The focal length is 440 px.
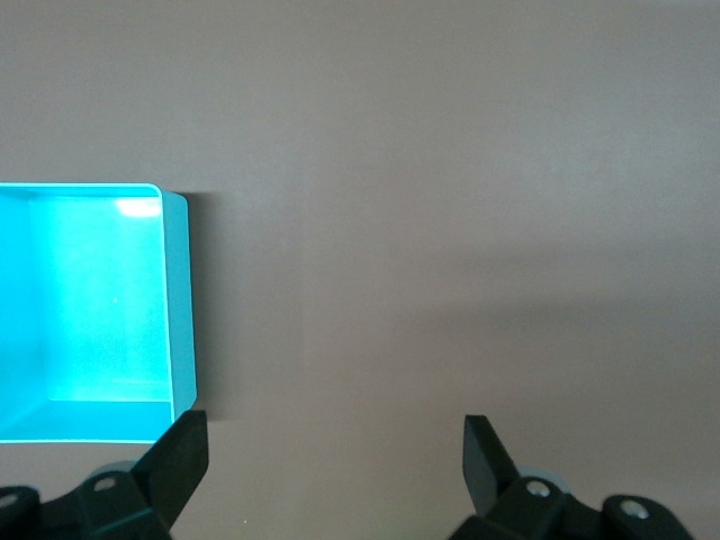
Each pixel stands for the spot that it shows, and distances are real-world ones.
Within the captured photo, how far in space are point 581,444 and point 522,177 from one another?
411mm

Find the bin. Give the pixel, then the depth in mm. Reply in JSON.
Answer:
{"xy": [100, 316], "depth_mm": 625}

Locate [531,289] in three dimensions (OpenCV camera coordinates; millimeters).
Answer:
(240, 21, 622)

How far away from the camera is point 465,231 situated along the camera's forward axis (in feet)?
2.002

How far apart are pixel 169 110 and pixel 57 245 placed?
9.80 inches

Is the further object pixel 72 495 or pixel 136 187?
pixel 136 187

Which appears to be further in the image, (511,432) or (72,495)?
(511,432)

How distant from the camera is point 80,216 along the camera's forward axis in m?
0.606

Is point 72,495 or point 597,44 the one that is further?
point 597,44

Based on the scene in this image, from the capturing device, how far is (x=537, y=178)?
60.1cm

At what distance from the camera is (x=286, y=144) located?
0.593 meters

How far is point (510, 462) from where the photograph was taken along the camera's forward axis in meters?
0.120

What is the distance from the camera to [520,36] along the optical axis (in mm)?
576

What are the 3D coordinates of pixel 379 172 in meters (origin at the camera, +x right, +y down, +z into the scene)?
(0.022, -0.140, 0.599)

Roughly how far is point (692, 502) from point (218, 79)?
0.935 m

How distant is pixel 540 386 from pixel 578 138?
1.169 feet

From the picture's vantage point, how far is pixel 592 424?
650 mm

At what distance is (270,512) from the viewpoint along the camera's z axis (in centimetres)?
66.6
